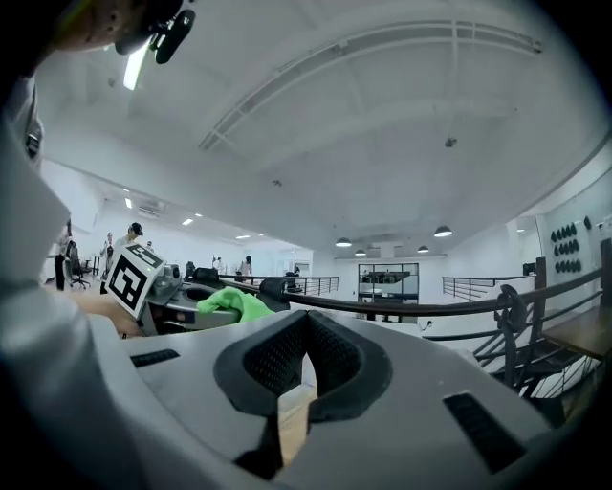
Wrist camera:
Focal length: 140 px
I'd like to know the distance between the point at (277,141) and the point at (236,196).
1. 2.5 m 2. 1.6 m 3. 1.0 m 4. 0.7 m
Answer:
2
how far the point at (317,169) from the point at (397,188)
1. 1.2 m 2. 2.3 m
Answer:
2
Report the depth value at the point at (317,169).
1. 3.4 m 2. 1.9 m
Answer:
1
What's farther from the viewpoint: the point at (397,188) or the point at (277,141)?
1. the point at (277,141) 2. the point at (397,188)
Answer:
2
camera to the point at (236,196) distance pls
1. 3.2 m 2. 6.9 m
Answer:
1
Tell which is farther away: the point at (384,146) or the point at (322,122).
1. the point at (322,122) 2. the point at (384,146)
Answer:
2
What depth would a depth sensor at the camera report for the point at (300,131)?
1. 1.4 m 2. 0.8 m 3. 2.4 m
Answer:
3
